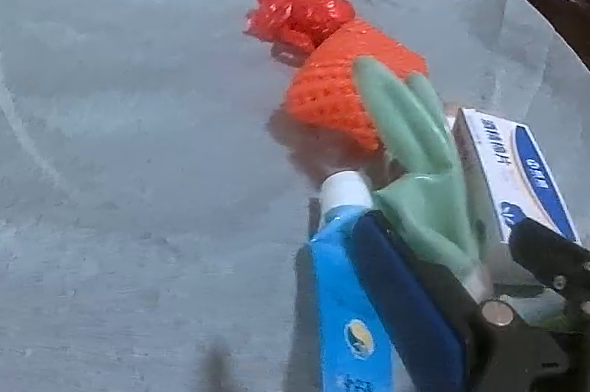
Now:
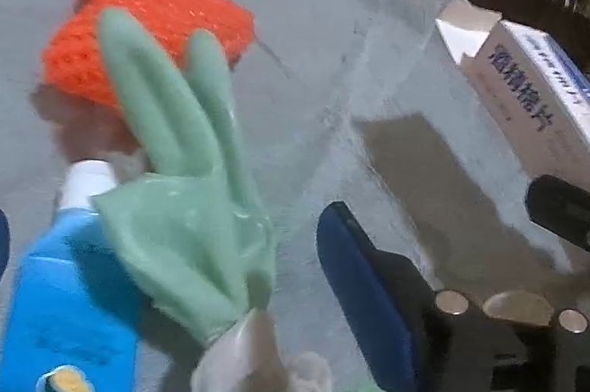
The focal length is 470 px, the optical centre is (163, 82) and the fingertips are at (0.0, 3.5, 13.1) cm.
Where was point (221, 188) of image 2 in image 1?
[459, 182]
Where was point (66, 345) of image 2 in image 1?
[352, 304]
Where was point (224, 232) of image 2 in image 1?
[460, 211]
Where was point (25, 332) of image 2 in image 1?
[329, 296]
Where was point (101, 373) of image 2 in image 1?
[374, 324]
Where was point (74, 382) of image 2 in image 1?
[361, 331]
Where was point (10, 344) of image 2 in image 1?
[322, 306]
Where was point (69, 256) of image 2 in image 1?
[339, 242]
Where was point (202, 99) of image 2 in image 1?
[434, 121]
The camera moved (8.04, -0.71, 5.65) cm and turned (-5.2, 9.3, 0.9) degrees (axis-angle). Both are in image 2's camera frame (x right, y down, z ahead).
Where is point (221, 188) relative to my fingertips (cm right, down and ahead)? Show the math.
In image 1: (459, 182)
Lens distortion: too large to triangulate
Depth by eye ≈ 13.5 cm
Right of the camera = (x - centre x) · depth / focal length = (221 - 163) · 13.5 / 470 = 1.7 cm
Down from the camera = (y - centre y) · depth / focal length = (188 - 82) · 13.5 / 470 = 3.0 cm
Offset = (right, down, depth) - fingertips = (1.7, 3.0, 13.5) - (0.0, 3.5, 13.1) = (1.7, -0.5, 0.4) cm
Between the fingers? maybe
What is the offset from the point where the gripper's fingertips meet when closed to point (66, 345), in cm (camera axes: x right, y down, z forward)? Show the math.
In image 1: (352, 304)
Lens distortion: too large to triangulate
Depth by eye ≈ 12.7 cm
Right of the camera ≈ -3.0 cm
Down from the camera ≈ 8.2 cm
Offset = (right, down, depth) - fingertips = (-3.0, 8.2, 12.7) - (0.0, 3.5, 13.1) = (-3.0, 4.7, -0.4) cm
Between the fingers? no
